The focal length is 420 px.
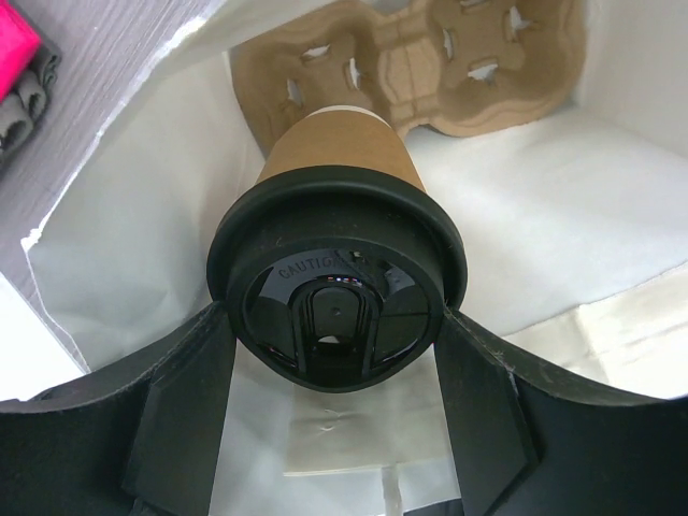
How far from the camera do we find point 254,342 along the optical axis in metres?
0.15

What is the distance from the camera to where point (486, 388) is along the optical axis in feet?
0.30

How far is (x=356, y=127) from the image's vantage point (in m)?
0.17

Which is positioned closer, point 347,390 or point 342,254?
point 342,254

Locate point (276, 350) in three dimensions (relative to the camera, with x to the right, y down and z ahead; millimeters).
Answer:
(-24, 32, 150)

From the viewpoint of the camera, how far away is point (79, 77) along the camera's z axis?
0.42 m

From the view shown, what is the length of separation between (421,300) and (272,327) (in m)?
0.05

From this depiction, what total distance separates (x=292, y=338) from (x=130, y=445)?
0.08 m

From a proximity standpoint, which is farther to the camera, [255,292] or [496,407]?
[255,292]

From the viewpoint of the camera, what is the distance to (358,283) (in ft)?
0.43

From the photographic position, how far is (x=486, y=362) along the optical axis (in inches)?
3.63

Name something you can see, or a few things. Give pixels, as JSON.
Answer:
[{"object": "cup carrier", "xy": [430, 65]}]

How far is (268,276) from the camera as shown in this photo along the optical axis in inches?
5.11

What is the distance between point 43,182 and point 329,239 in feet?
1.50

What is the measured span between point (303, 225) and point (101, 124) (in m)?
0.39

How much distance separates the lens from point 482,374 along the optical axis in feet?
0.31

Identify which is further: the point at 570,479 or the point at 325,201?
the point at 325,201

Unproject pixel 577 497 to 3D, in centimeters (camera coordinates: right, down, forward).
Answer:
(3.5, 3.5, 6.2)
